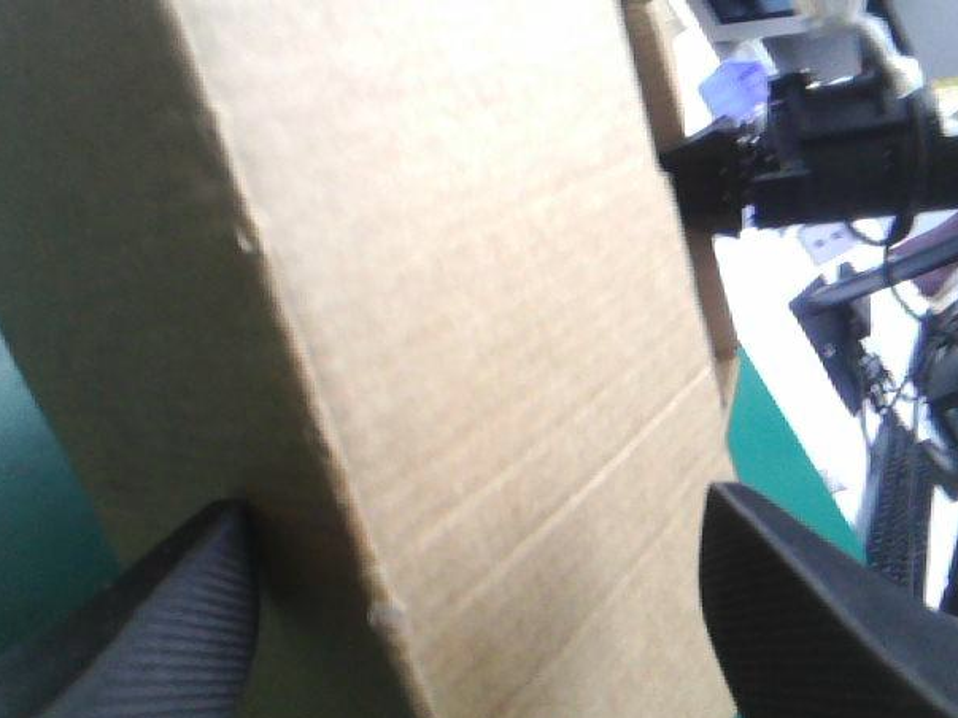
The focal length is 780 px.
- fingertip line-up move for the board near x=444, y=320: left by 0.6 centimeters and up by 2.9 centimeters
